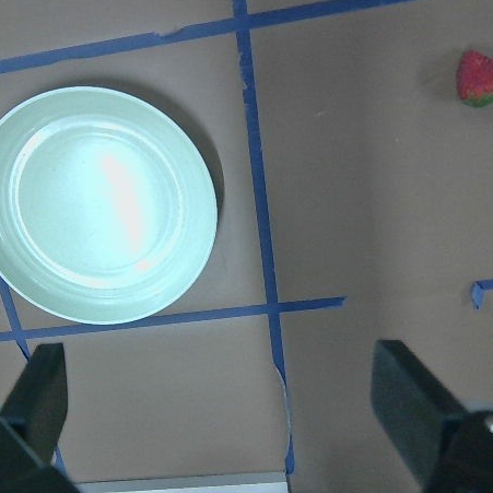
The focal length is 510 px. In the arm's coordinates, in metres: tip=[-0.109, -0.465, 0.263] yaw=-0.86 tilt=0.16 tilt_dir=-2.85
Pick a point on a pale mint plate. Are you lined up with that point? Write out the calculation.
Pale mint plate: pixel (93, 200)
Spot straight below the gripper: (223, 164)
Offset right in the image: about -0.106 m
Offset up in the image: about -0.029 m
Image right, in the arm's axes = (cos(yaw), sin(yaw)) = (cos(-0.86), sin(-0.86)) = (0.652, -0.758)
Image up, in the arm's axes = (-sin(yaw), cos(yaw)) = (0.758, 0.652)
Move = offset right * image right + offset up * image up = -0.106 * (0.652, -0.758) + (-0.029) * (0.758, 0.652) = (-0.091, 0.061) m
New position = tip + move = (-0.109, -0.465) + (-0.091, 0.061) = (-0.200, -0.404) m
Distance to move = sqrt((-0.091)^2 + 0.061^2) = 0.110 m
Lined up (within 0.02 m)? 0.110 >= 0.02, so no
